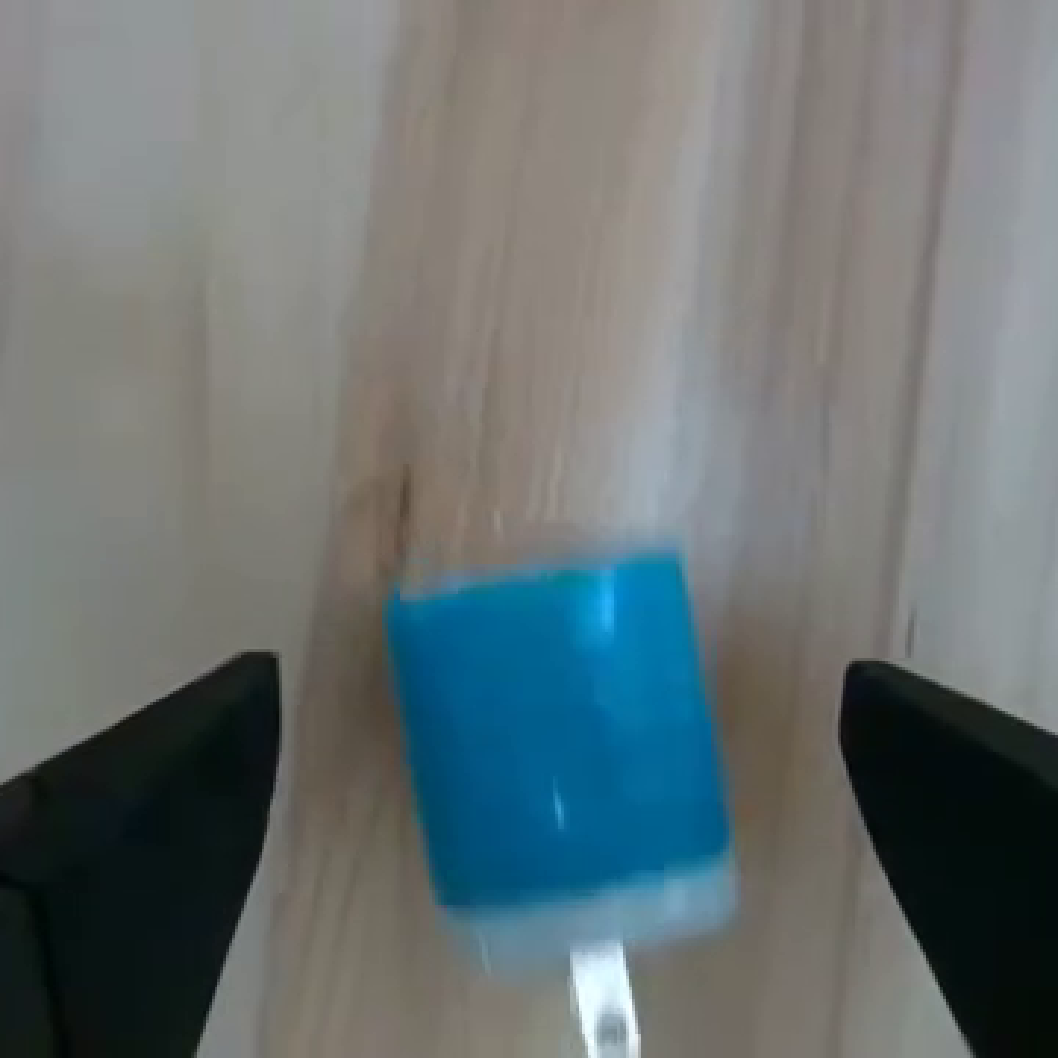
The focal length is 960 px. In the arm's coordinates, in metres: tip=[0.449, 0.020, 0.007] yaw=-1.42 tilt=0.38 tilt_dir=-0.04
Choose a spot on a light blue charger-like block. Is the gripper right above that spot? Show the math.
Light blue charger-like block: pixel (559, 747)
Going straight down, the gripper lands at: (570, 697)
Offset right in the image ≈ -0.003 m
Offset up in the image ≈ -0.003 m
Image right, in the arm's axes = (cos(yaw), sin(yaw)) = (cos(-1.42), sin(-1.42)) = (0.150, -0.989)
Image up, in the arm's axes = (-sin(yaw), cos(yaw)) = (0.989, 0.150)
Move = offset right × image right + offset up × image up = -0.003 × (0.150, -0.989) + (-0.003) × (0.989, 0.150) = (-0.003, 0.003) m
New position = tip + move = (0.449, 0.020) + (-0.003, 0.003) = (0.446, 0.023) m
Distance to move = √((-0.003)² + 0.003²) = 0.004 m
Lined up (within 0.02 m)? 0.004 < 0.02, so yes
